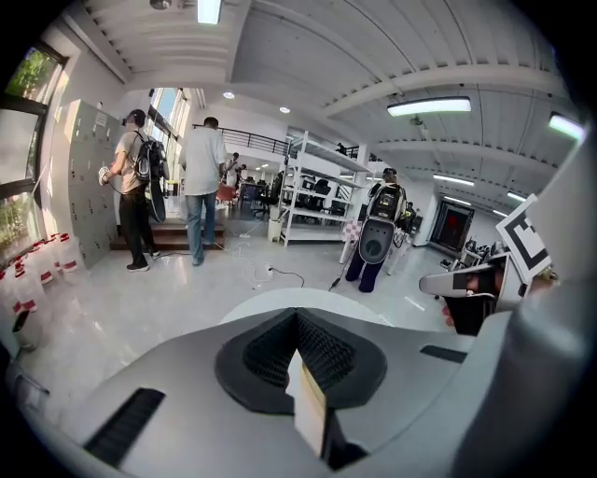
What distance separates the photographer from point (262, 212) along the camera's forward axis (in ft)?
11.421

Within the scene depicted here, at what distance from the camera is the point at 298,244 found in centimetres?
267.2

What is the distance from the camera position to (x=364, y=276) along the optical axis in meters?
1.543

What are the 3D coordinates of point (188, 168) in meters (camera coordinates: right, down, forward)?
(-1.136, -0.795, 1.211)

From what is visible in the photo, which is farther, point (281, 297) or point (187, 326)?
point (187, 326)

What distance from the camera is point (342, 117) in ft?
7.619

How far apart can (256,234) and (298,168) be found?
1459 mm

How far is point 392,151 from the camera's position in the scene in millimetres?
3071

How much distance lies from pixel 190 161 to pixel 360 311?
1885mm

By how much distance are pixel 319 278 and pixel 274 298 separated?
1386mm

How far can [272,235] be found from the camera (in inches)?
100.98

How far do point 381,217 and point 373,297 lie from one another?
944 mm

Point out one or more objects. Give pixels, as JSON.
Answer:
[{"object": "container", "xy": [310, 406]}]

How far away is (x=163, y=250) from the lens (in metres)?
1.516

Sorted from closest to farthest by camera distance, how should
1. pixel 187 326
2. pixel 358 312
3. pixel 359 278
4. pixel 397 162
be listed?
pixel 358 312
pixel 187 326
pixel 359 278
pixel 397 162

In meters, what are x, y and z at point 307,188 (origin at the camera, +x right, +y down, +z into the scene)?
(0.237, -0.940, 2.359)

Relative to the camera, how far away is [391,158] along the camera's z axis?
3.423 meters

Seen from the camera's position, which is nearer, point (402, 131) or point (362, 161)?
point (402, 131)
